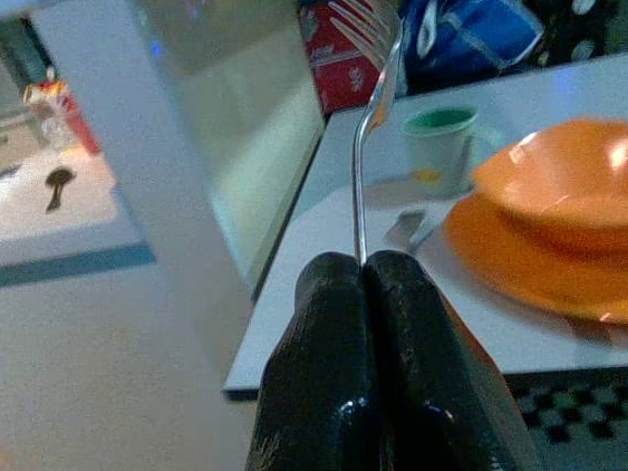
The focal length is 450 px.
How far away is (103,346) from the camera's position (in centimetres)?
59.4

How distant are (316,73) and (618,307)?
0.71 metres

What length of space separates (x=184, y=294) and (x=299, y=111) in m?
0.39

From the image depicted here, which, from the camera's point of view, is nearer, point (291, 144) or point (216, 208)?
point (216, 208)

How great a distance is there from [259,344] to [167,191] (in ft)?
0.57

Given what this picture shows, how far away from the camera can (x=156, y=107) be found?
1.259 ft

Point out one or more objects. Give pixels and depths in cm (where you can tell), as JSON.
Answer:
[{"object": "green-rimmed mug", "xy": [444, 144], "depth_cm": 44.2}, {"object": "orange bowl", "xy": [595, 183], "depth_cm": 38.1}, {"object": "orange plate", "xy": [528, 278], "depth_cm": 32.7}, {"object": "silver fork", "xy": [361, 125]}, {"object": "spoon", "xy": [416, 227], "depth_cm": 43.1}]

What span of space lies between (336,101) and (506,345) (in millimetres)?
690

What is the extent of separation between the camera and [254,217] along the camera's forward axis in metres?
0.52

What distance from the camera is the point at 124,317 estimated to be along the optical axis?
54.9cm

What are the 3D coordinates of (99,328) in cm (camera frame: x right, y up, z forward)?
(-26.8, -11.7, 57.4)

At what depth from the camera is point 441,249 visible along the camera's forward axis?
0.39 m

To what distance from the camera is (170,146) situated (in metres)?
0.40

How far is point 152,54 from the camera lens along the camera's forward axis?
36.7cm

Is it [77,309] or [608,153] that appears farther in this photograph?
[77,309]

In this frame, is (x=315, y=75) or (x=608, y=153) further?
(x=315, y=75)

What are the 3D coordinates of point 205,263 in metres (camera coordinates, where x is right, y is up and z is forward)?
(-0.110, -0.029, 0.467)

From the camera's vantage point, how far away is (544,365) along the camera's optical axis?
27.3cm
